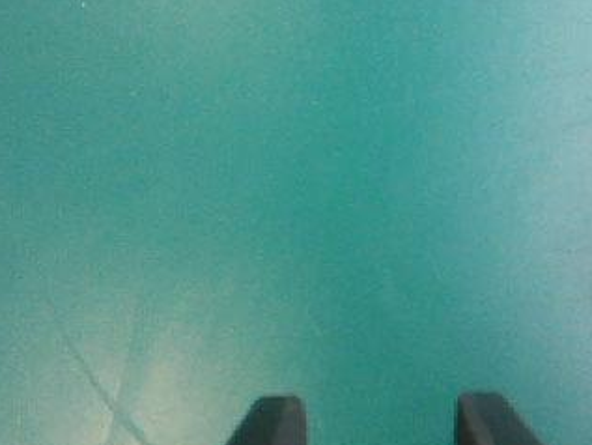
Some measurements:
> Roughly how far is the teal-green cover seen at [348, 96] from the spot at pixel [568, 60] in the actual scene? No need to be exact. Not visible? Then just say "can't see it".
Around 3 inches.
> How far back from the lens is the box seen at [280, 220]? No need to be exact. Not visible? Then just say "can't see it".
can't see it
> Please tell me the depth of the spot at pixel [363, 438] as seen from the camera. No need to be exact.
That's 11 inches.
